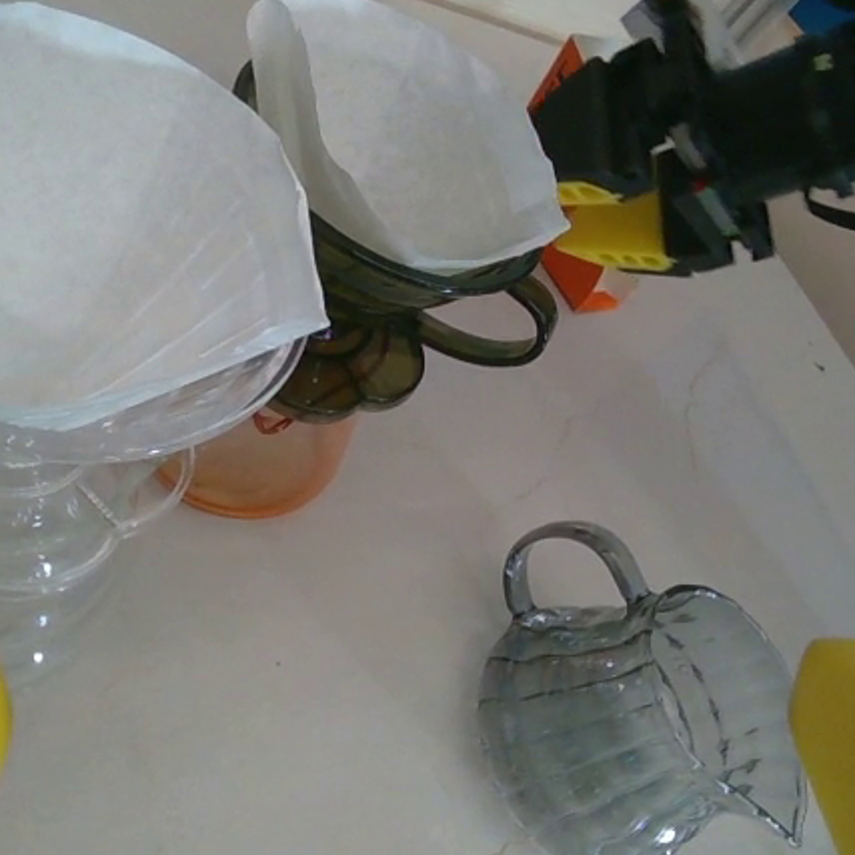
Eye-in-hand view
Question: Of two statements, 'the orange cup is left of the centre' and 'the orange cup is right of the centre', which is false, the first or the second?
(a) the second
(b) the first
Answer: a

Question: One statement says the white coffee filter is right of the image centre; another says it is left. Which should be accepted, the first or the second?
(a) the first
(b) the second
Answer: b

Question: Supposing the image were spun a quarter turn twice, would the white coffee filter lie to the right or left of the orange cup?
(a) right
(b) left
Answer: a

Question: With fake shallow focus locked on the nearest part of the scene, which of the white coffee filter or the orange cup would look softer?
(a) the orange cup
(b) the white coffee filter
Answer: a

